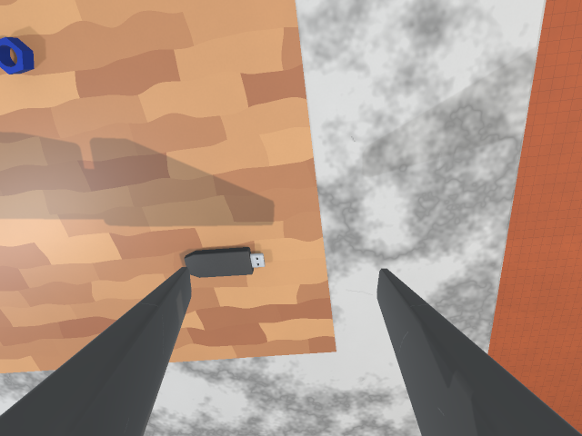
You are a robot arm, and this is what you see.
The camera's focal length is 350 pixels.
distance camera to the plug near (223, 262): 185 mm
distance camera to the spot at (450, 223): 175 mm
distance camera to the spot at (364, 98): 152 mm
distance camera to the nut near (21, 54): 145 mm
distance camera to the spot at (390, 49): 143 mm
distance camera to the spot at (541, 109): 766 mm
